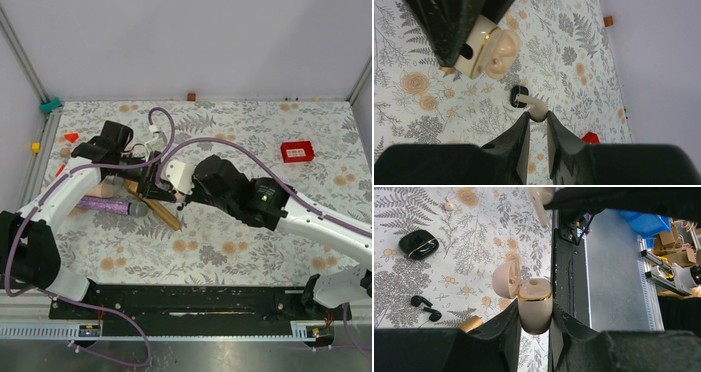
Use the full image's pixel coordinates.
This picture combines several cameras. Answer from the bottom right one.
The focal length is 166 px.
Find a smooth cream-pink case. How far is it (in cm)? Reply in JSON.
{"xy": [534, 296], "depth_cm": 9.9}
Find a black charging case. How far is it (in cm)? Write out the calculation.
Location: (418, 245)
Endpoints: (408, 255), (429, 233)
Apparent span = √((429 - 408)² + (255 - 233)²) = 30 px
Real span ≈ 5.1 cm
Distance = focal length × real span / apparent span = 166 × 5.1 / 30 = 28.2 cm
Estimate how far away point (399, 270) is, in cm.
26.7
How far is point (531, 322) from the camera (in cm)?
10.2
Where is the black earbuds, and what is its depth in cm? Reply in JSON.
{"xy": [417, 300], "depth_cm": 26.0}
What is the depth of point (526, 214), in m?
0.45
